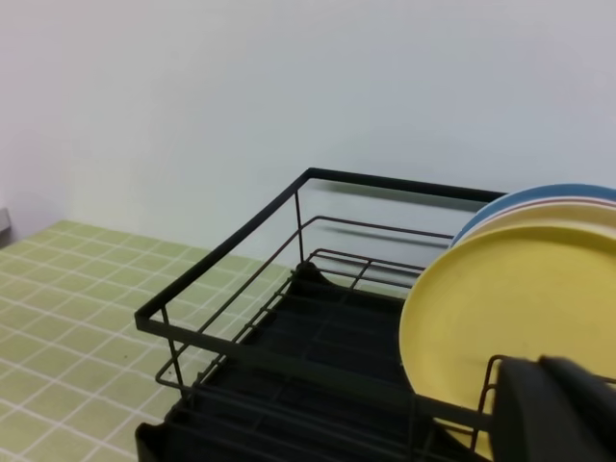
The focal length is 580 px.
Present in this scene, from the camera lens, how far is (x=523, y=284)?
359 mm

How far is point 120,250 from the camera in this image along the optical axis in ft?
2.258

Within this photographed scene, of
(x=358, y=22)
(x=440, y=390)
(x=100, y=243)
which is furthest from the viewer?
(x=100, y=243)

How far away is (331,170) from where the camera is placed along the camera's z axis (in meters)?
0.579

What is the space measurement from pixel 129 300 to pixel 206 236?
0.146 m

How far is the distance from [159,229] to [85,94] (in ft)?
0.587

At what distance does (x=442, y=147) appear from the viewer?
1.733ft

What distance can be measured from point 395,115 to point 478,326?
237mm

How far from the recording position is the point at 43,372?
0.493m

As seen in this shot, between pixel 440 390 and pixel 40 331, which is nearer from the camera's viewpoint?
pixel 440 390

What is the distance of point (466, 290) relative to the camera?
0.368 meters

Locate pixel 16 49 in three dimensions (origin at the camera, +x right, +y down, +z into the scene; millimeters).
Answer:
(-326, -231, 685)

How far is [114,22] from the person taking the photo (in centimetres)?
61.0

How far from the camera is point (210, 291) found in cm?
62.0

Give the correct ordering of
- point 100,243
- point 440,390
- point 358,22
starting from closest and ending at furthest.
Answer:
point 440,390 → point 358,22 → point 100,243

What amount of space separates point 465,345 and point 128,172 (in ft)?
1.604

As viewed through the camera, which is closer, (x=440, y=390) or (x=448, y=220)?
(x=440, y=390)

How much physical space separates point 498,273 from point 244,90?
332 millimetres

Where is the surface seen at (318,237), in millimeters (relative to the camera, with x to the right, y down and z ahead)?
(23, -12, 645)

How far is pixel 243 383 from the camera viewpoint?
0.460 meters

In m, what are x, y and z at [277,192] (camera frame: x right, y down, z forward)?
(-0.021, -0.060, 0.634)

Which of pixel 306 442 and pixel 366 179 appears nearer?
pixel 306 442

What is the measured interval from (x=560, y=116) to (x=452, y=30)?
4.37 inches
